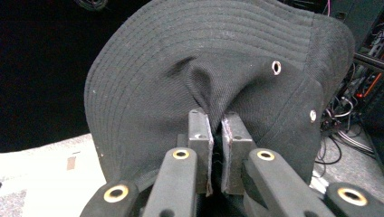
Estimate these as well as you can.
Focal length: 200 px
| estimated depth of the point at (x=362, y=74) | 139 cm |
| the point at (x=335, y=139) z distance from camera | 153 cm |
| depth to the point at (x=21, y=50) | 81 cm |
| measured depth of the point at (x=359, y=181) | 125 cm |
| camera distance the point at (x=380, y=155) minus the point at (x=74, y=155) | 74 cm |
| sensor-to-point at (x=369, y=35) distance | 97 cm |
